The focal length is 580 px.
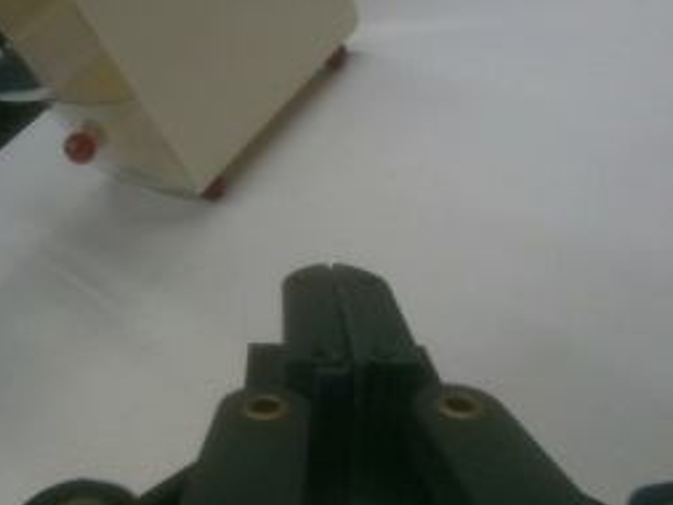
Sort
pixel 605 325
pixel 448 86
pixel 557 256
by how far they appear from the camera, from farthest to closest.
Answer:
pixel 448 86 > pixel 557 256 > pixel 605 325

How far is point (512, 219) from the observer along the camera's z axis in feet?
0.828

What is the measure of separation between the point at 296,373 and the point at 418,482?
0.067 ft

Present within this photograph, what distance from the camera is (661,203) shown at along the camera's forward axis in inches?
9.24

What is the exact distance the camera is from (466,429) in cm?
6.7

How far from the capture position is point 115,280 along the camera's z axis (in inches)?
12.30

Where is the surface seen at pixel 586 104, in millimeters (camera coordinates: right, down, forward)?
(116, -69, 284)

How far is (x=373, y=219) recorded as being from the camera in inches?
10.96

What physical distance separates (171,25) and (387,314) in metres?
0.230

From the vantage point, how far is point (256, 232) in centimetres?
29.9

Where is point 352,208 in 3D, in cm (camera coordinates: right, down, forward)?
(0.7, -2.1, 28.8)

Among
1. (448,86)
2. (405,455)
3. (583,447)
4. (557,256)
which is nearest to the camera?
(405,455)

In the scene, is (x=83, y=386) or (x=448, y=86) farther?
(x=448, y=86)

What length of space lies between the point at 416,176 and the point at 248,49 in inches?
4.45

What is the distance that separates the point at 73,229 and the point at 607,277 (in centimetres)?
30.5

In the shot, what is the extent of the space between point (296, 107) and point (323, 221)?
10.9 centimetres

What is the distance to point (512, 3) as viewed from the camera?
0.362 metres

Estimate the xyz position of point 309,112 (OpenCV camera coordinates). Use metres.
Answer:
(-0.017, -0.085, 0.356)

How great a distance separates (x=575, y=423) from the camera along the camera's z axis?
0.620ft

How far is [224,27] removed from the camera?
292mm

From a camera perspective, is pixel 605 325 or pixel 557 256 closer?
pixel 605 325

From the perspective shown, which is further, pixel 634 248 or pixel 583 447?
pixel 634 248

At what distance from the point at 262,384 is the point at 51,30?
220 mm
